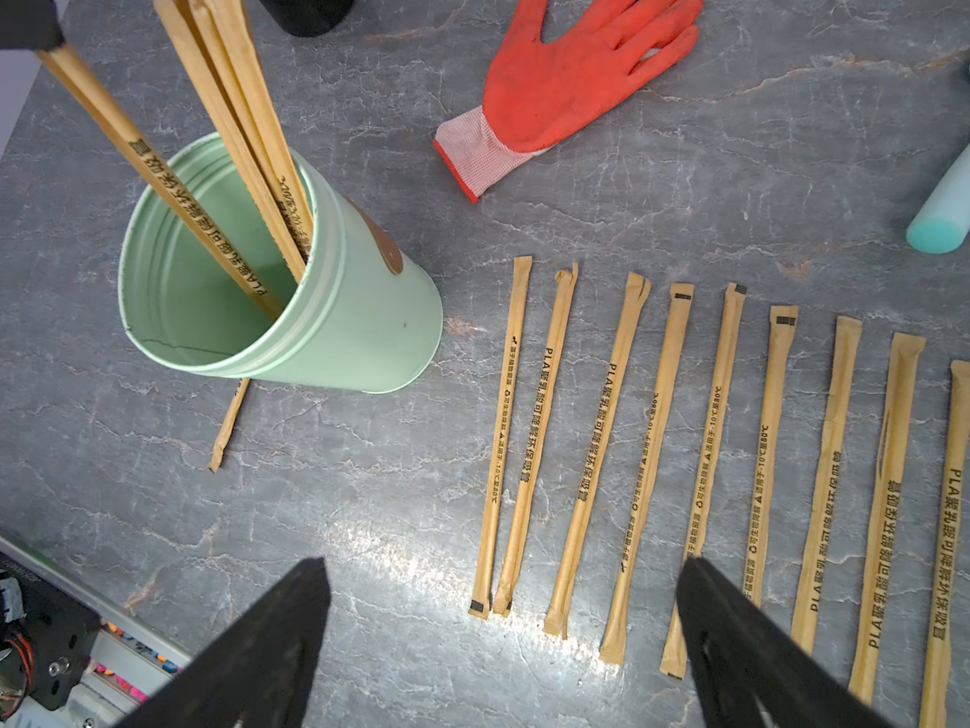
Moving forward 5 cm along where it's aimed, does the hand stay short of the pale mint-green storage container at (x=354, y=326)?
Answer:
Yes
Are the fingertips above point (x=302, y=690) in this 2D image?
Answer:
Yes
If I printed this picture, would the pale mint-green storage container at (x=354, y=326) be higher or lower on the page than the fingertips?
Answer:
Higher
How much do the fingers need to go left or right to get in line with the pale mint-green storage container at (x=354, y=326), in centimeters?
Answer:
7.5 cm left
